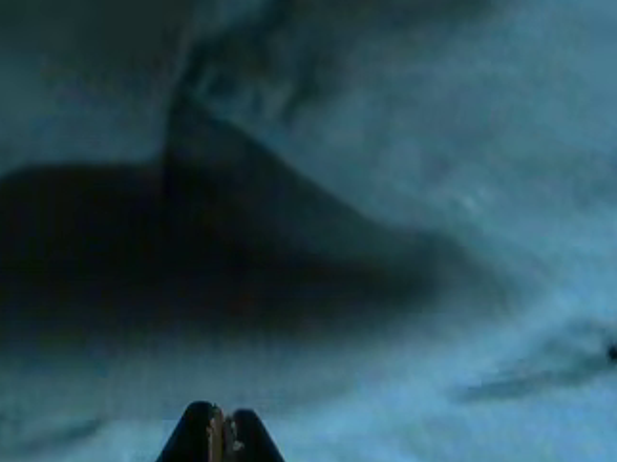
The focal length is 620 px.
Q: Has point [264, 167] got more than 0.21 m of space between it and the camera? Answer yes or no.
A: No.
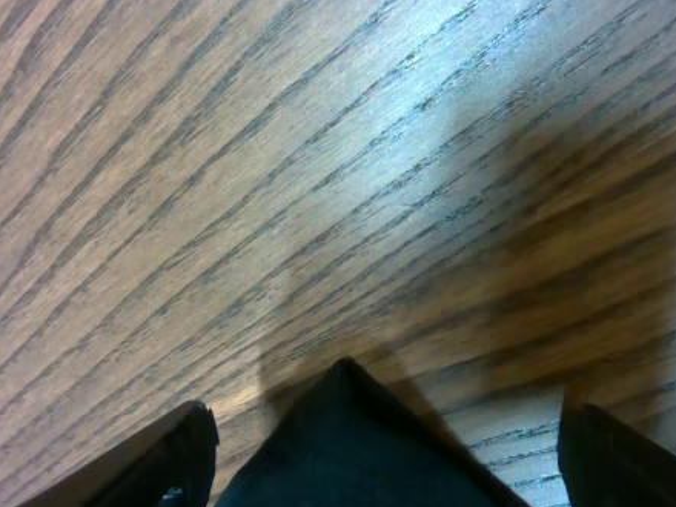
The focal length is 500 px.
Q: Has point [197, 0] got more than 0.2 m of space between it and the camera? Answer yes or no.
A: No.
